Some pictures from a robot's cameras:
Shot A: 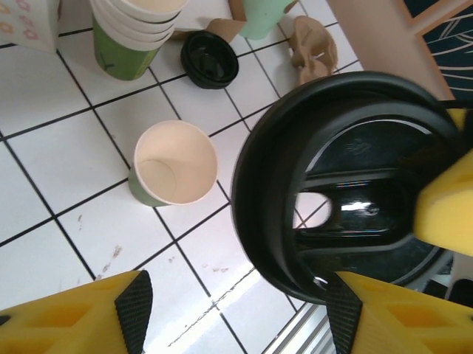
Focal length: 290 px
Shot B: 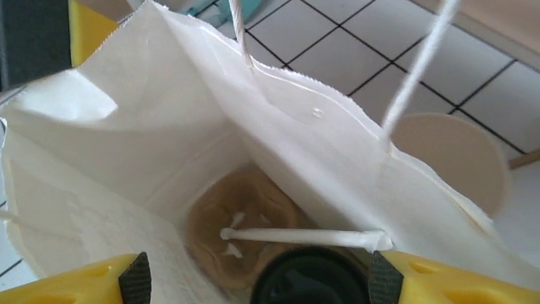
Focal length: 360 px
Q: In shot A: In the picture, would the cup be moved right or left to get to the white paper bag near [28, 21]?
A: left
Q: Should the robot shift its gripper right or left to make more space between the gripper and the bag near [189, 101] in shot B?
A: right
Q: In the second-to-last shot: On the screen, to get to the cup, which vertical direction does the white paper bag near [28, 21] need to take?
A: down
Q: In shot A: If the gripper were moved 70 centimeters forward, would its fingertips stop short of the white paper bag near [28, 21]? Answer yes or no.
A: no
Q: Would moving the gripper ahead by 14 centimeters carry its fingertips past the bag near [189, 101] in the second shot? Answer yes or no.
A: no
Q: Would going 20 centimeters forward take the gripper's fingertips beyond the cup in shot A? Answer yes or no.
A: no
